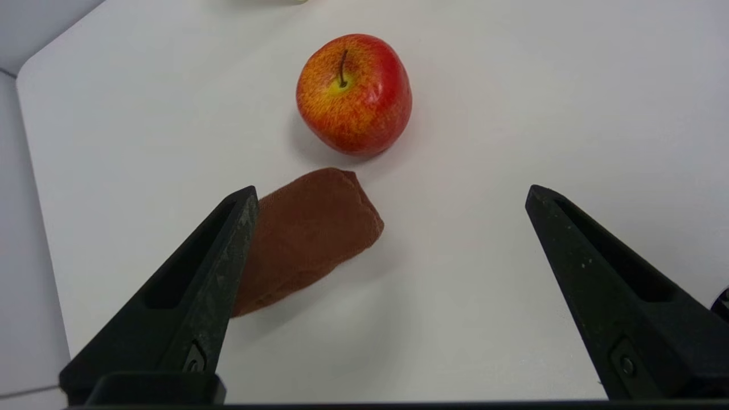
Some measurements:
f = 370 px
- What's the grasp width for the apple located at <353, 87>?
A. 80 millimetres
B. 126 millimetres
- A.
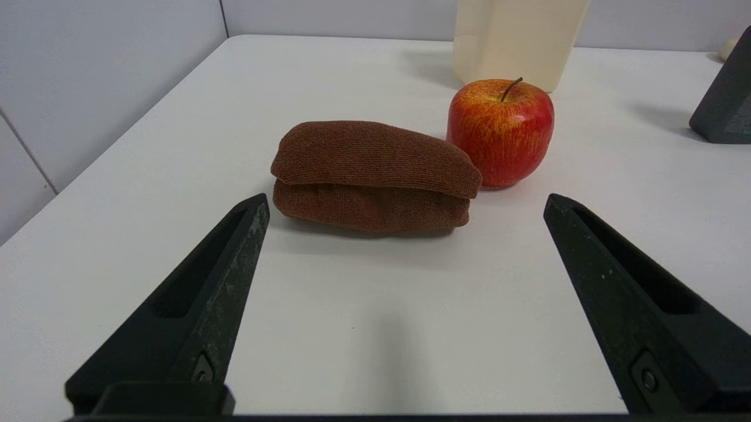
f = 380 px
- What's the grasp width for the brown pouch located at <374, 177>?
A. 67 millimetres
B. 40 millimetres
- A.
